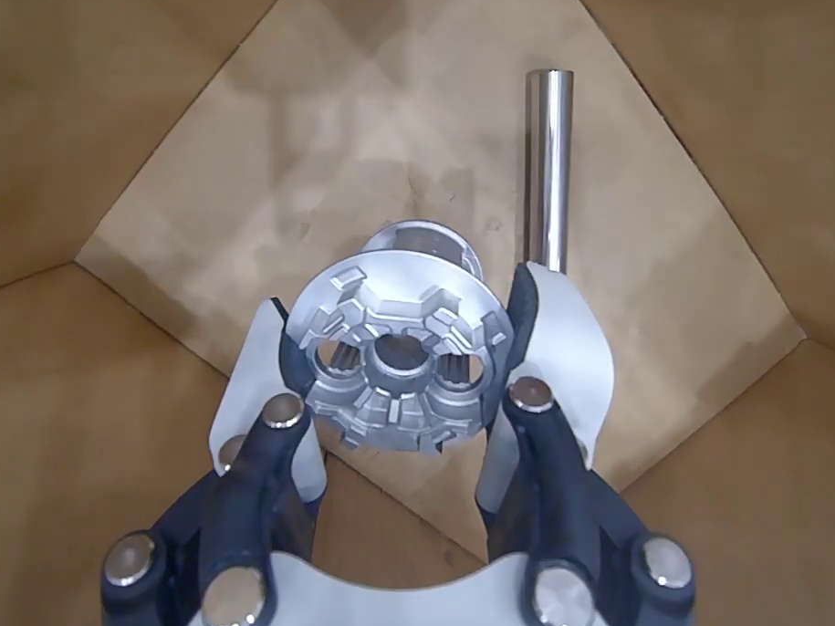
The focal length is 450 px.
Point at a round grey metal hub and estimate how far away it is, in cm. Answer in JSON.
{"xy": [409, 308], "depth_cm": 10.6}
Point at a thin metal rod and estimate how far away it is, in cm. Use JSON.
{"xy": [547, 88], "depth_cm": 17.7}
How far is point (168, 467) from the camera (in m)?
0.16
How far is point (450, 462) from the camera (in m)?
0.24
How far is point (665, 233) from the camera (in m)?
0.21
